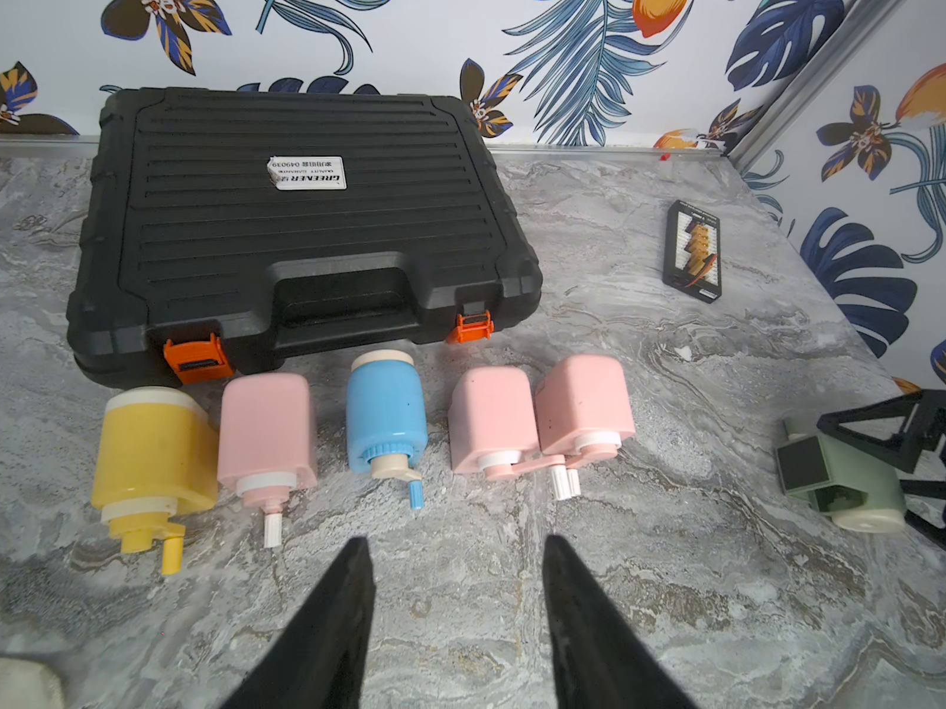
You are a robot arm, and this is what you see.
Is the blue sharpener located at 386,418 at a distance of less than 13 inches from the tips of the gripper fingers? True or false? True.
The black case located at 292,233, relative to the gripper: left side or right side? Left.
how far do the fingers have to go forward to get to the black case located at 292,233
In inches, please. 10 inches.
